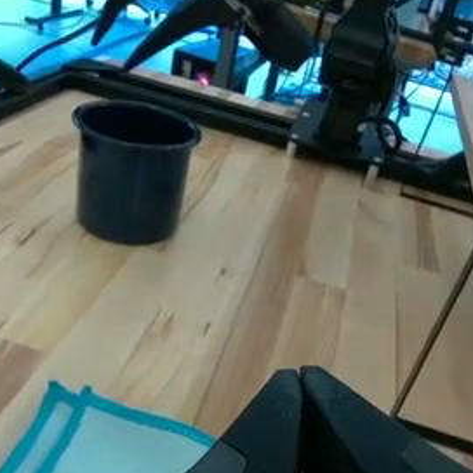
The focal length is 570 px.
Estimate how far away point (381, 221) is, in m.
0.618
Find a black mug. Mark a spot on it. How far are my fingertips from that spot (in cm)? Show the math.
Where the fingertips would meet: at (296, 393), depth ≈ 11.0 cm
Black mug: at (136, 171), depth ≈ 42.7 cm
Ahead = object depth - fingertip depth = 42.7 - 11.0 = 31.7 cm
Right of the fingertips ≈ -9.1 cm
Down from the fingertips ≈ -11.3 cm
Total distance = √(ahead² + right² + down²) = √(31.7² + (-9.1)² + (-11.3)²) = 34.9 cm
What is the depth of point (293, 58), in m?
0.376
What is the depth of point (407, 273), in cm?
53.3
